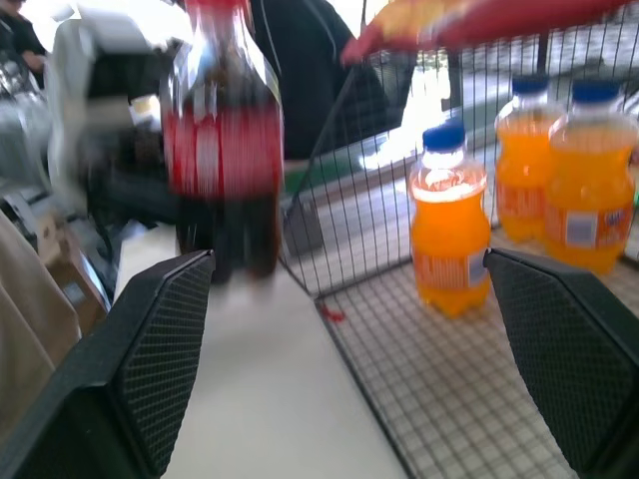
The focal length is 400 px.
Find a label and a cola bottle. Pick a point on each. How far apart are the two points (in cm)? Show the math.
Label: pixel (227, 154), depth ~ 17.1 cm
Cola bottle: pixel (223, 129), depth ~ 16.8 cm
Gap in the image plane ~ 1.0 cm
Depth gap = 17.1 - 16.8 = 0.3 cm
Total distance = sqrt(gap in the image plane**2 + depth gap**2) = sqrt(1.0**2 + 0.3**2) = 1.0 cm
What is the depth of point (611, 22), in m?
0.195
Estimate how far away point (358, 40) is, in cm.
25.4
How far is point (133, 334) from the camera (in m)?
0.061
